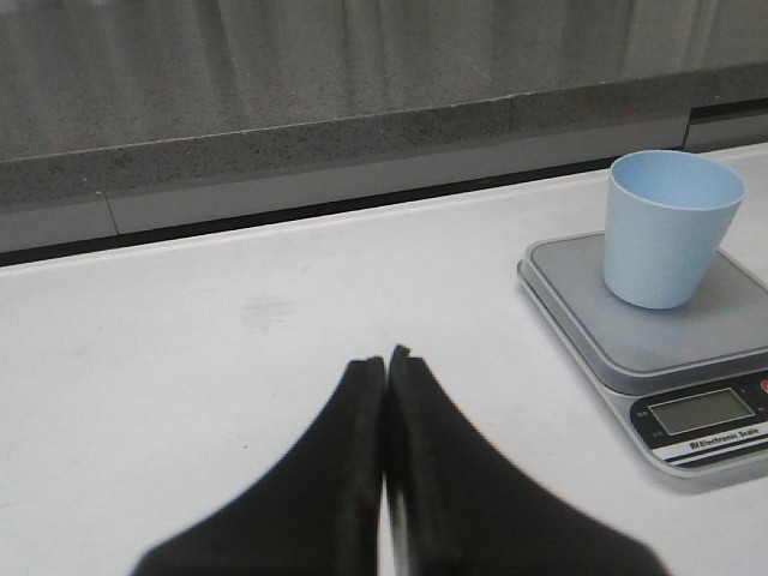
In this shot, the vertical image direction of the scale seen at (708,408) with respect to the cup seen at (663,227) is down.
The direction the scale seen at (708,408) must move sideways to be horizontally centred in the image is left.
